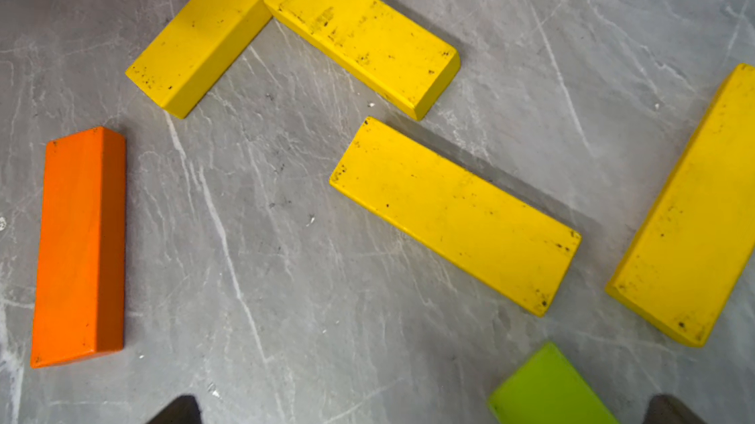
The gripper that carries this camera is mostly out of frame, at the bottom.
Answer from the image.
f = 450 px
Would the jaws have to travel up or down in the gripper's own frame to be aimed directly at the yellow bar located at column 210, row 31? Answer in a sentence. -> To aim directly at the yellow bar located at column 210, row 31, the end effector must shift, in its own frame, up.
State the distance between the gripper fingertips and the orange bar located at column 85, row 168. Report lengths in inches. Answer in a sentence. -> The straight-line distance between the gripper tips and the orange bar located at column 85, row 168 is 7.2 inches.
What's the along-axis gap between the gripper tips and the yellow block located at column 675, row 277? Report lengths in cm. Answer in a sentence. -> In the pointing direction, the distance still to close between the jaws and the yellow block located at column 675, row 277 is 5.3 centimeters.
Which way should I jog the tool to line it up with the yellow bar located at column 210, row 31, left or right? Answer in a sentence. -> Measured against the claw, the yellow bar located at column 210, row 31 lies left.
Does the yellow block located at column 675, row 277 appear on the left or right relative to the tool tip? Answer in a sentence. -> In this image, the yellow block located at column 675, row 277 sits on the gripper's right.
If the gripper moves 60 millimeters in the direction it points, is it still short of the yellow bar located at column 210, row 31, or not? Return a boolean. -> True
